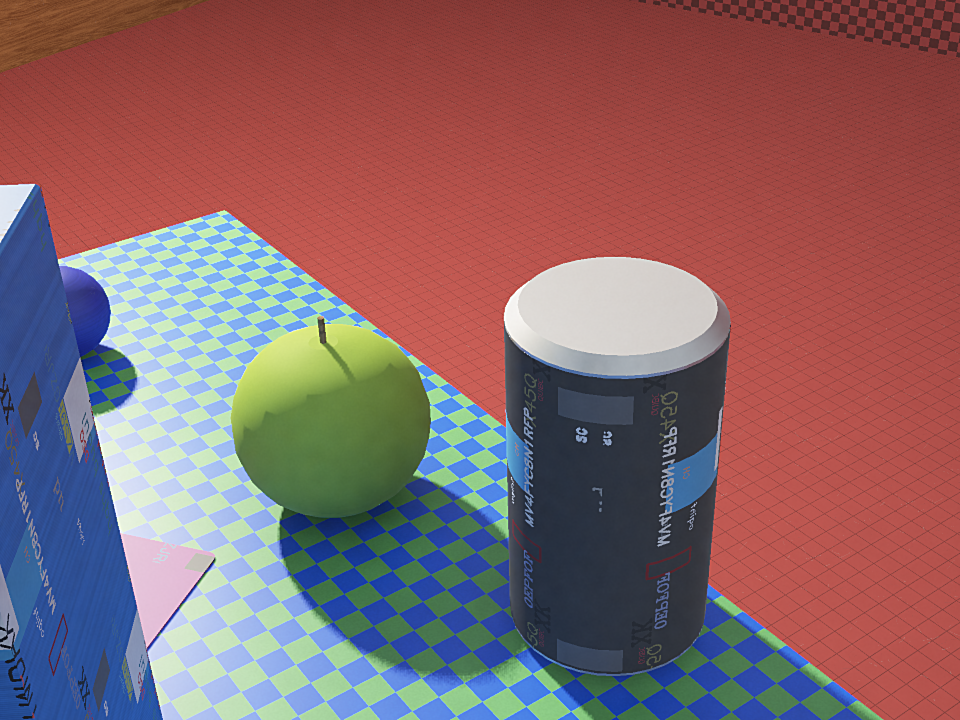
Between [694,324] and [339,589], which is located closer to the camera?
[694,324]

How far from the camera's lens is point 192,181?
8.352ft

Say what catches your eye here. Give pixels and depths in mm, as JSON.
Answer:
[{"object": "can", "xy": [612, 460], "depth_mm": 363}]

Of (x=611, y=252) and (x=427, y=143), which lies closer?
(x=611, y=252)

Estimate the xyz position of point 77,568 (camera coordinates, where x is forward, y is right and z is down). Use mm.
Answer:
(269, -84, 44)

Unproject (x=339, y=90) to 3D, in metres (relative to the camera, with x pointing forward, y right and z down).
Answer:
(2.959, -0.325, -0.622)

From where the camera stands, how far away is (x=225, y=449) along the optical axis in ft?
1.726

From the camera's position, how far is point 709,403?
1.203ft

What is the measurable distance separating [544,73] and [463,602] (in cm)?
268.6

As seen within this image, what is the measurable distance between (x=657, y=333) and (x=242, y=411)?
17.1 cm

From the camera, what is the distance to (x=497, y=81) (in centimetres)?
298.0

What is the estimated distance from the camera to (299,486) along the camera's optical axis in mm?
453

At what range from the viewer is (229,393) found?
1.843 feet

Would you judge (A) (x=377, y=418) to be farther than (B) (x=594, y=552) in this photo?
Yes

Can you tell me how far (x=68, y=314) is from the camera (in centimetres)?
27.1

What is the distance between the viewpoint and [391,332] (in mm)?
2027

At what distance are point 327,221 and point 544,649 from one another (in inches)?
79.28

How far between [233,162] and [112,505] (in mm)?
2400
